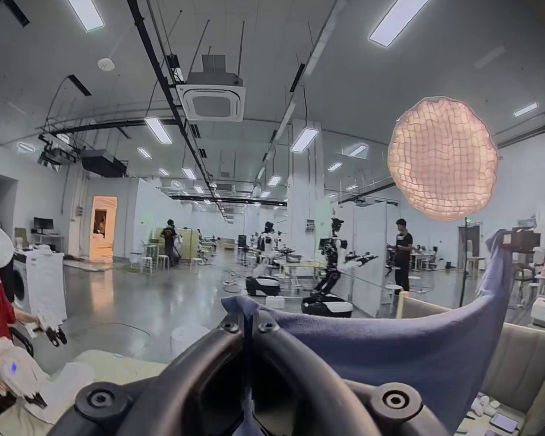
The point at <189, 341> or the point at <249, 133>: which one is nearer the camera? the point at <189, 341>
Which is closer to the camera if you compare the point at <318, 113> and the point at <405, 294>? the point at <405, 294>
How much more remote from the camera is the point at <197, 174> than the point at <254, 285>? 11.7 ft
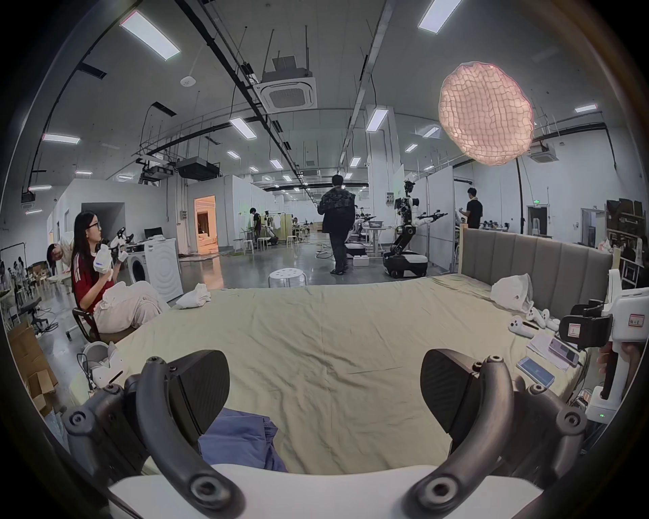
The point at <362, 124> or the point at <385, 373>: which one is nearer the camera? the point at <385, 373>
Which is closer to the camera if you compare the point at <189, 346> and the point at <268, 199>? the point at <189, 346>
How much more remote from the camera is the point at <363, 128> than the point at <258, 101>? 8.4 ft
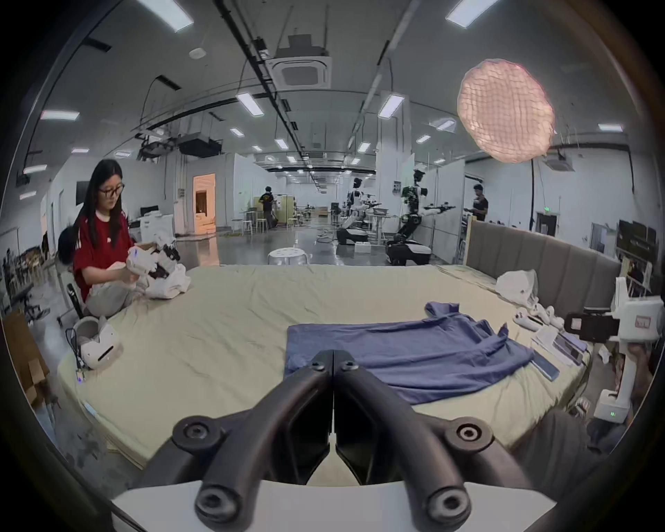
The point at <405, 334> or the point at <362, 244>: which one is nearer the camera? the point at <405, 334>
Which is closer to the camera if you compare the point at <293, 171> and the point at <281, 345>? the point at <281, 345>
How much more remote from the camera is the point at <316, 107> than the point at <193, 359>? 17.4 ft
